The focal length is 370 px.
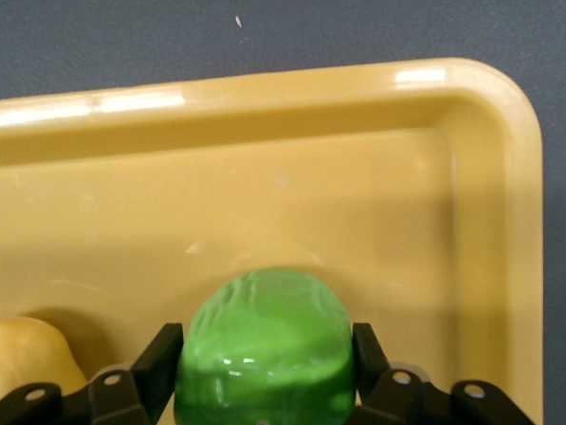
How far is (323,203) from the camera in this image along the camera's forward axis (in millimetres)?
172

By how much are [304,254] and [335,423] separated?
7.4 centimetres

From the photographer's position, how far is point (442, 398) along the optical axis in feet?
0.348

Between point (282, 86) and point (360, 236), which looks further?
point (360, 236)

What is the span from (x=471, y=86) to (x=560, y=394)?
16.5 centimetres

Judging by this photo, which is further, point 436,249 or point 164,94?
point 436,249

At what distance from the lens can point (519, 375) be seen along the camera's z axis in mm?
157

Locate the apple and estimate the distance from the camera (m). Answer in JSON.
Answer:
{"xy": [268, 355], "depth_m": 0.117}

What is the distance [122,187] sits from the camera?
171 millimetres

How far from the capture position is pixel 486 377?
6.66 inches

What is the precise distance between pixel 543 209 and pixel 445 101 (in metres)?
0.080

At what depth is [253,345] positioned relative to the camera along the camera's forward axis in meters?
0.118

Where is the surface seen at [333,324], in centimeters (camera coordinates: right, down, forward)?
(1.8, 4.0, 13.0)

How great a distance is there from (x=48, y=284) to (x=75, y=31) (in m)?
0.119

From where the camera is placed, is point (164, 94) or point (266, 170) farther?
point (266, 170)

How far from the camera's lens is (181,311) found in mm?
179

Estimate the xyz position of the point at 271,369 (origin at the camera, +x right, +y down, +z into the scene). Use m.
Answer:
(-0.004, 0.049, 0.115)

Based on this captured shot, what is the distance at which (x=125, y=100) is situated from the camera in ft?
0.447
